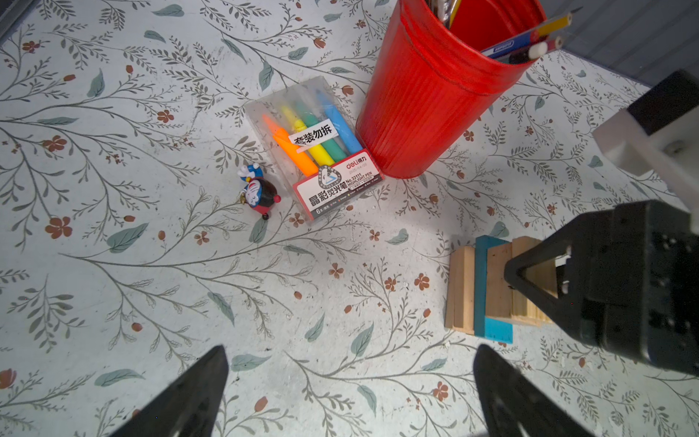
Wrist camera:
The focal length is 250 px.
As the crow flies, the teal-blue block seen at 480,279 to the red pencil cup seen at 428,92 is 16.7 centimetres.
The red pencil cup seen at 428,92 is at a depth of 18.4 centimetres.
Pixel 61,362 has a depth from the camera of 18.8 centimetres.
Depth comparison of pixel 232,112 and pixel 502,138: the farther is pixel 502,138.
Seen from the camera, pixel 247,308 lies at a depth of 22.4 centimetres.
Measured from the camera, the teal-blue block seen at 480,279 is 23.9 centimetres away.
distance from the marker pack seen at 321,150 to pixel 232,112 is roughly 10.7 centimetres
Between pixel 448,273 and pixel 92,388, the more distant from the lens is pixel 448,273.
